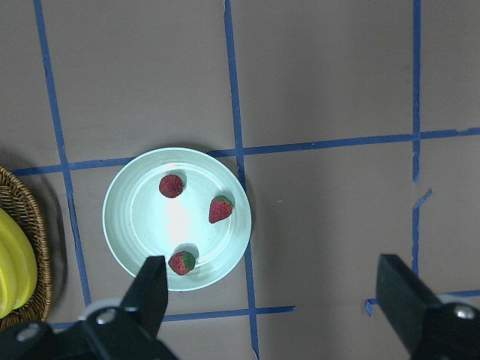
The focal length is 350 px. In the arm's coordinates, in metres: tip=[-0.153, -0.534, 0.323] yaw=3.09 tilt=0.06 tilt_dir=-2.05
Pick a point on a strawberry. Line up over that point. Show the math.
Strawberry: pixel (220, 205)
Spot straight below the gripper: (254, 171)
Gap right in the picture ≈ -0.044 m
Gap up in the picture ≈ -0.040 m
Picture right, in the arm's axes = (cos(yaw), sin(yaw)) = (cos(3.09), sin(3.09)) = (-0.999, 0.052)
Picture up, in the arm's axes = (-sin(yaw), cos(yaw)) = (-0.052, -0.999)
Move = gap right × picture right + gap up × picture up = -0.044 × (-0.999, 0.052) + (-0.040) × (-0.052, -0.999) = (0.046, 0.038) m
Target = tip + move = (-0.153, -0.534) + (0.046, 0.038) = (-0.107, -0.496) m
Distance to move = √(0.046² + 0.038²) = 0.060 m
Already lined up (within 0.02 m)? 0.060 ≥ 0.02, so no
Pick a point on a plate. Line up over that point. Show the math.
Plate: pixel (147, 224)
Spot straight below the gripper: (254, 171)
Gap right in the picture ≈ -0.147 m
Gap up in the picture ≈ -0.072 m
Picture right, in the arm's axes = (cos(yaw), sin(yaw)) = (cos(3.09), sin(3.09)) = (-0.999, 0.052)
Picture up, in the arm's axes = (-sin(yaw), cos(yaw)) = (-0.052, -0.999)
Move = gap right × picture right + gap up × picture up = -0.147 × (-0.999, 0.052) + (-0.072) × (-0.052, -0.999) = (0.151, 0.064) m
Target = tip + move = (-0.153, -0.534) + (0.151, 0.064) = (-0.002, -0.470) m
Distance to move = √(0.151² + 0.064²) = 0.164 m
Already lined up (within 0.02 m)? 0.164 ≥ 0.02, so no
